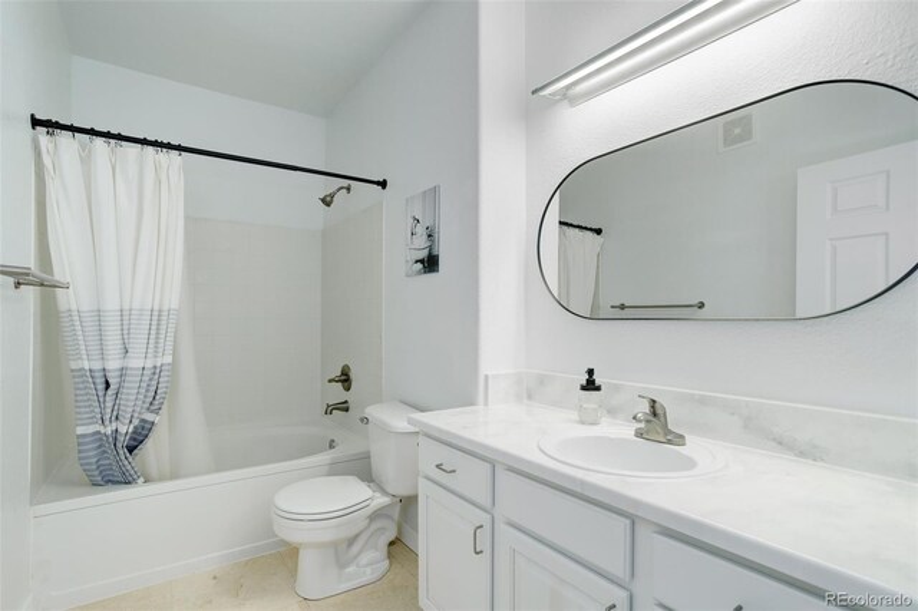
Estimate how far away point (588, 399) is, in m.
1.501
